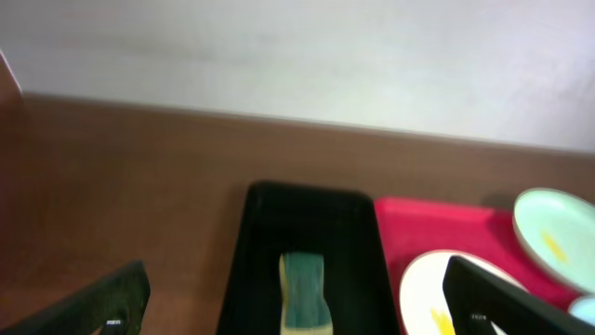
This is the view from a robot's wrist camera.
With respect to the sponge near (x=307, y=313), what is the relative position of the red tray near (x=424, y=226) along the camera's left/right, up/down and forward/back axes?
right by 191 millimeters, up by 61 millimeters, forward by 159 millimeters
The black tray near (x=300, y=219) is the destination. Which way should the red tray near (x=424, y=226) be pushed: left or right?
left
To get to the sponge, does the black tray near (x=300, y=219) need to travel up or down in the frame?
down
